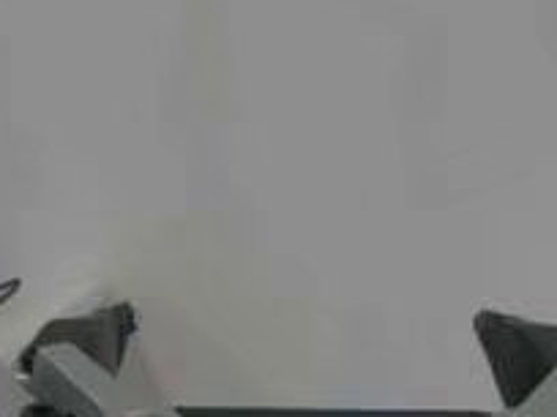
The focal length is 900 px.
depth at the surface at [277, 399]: 746 millimetres
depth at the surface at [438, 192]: 684 millimetres
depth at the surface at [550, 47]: 644 millimetres
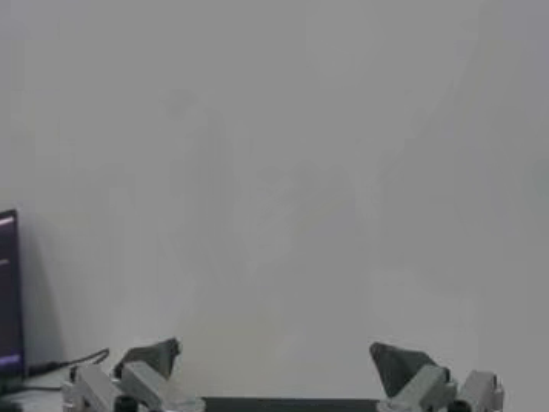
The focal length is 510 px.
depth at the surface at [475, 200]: 636 millimetres
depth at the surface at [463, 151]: 639 millimetres
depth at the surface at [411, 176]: 652 millimetres
